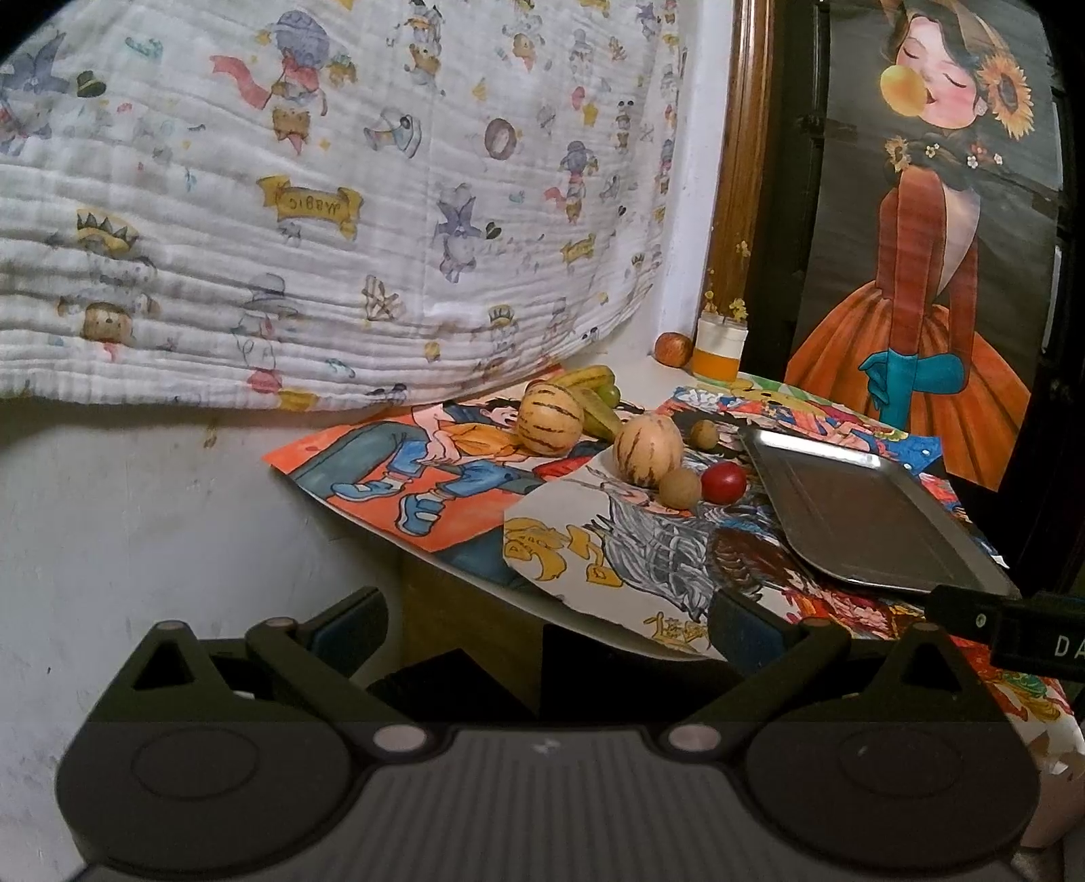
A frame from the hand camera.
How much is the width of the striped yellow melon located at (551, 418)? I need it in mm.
48 millimetres

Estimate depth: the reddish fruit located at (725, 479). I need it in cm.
33.0 centimetres

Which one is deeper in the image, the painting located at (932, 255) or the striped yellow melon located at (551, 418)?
the painting

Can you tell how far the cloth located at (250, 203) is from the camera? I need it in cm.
20.2 centimetres

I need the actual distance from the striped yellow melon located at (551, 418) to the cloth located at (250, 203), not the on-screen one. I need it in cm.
23.9 centimetres

